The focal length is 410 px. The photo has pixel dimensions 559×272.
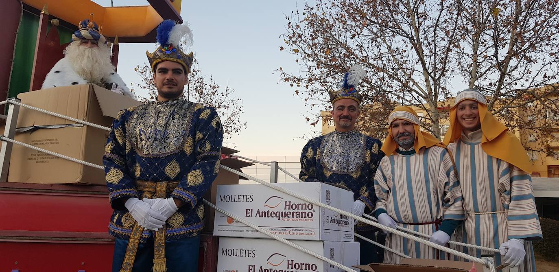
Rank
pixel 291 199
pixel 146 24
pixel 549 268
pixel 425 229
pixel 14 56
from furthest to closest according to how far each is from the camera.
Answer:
1. pixel 549 268
2. pixel 146 24
3. pixel 14 56
4. pixel 425 229
5. pixel 291 199

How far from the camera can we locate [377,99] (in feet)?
32.7

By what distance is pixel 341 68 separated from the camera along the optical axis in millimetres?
10289

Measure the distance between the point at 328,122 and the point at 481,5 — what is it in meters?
4.89

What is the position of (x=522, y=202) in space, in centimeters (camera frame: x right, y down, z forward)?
(189, 52, 319)

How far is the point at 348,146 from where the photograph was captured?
4.29 metres

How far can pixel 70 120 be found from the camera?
3725 millimetres

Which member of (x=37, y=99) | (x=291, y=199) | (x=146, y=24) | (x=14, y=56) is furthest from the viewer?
(x=146, y=24)

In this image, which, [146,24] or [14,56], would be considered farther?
[146,24]

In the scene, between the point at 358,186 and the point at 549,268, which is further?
the point at 549,268

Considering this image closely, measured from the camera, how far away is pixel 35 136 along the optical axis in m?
3.91

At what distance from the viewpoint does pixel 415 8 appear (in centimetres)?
978

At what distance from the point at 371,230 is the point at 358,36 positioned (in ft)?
24.3

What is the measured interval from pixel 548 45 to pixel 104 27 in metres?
9.01

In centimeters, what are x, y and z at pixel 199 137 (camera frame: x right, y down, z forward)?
(-57, 1, 290)

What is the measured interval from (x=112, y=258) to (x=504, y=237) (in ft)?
10.5

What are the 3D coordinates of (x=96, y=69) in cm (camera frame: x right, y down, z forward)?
(-214, -77, 481)

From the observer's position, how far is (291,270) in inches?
99.3

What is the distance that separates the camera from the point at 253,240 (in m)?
2.70

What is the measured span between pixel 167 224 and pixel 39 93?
2272 mm

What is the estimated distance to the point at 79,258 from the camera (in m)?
3.34

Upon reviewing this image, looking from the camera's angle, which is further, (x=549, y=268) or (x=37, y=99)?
(x=549, y=268)

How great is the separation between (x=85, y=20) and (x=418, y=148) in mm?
4001
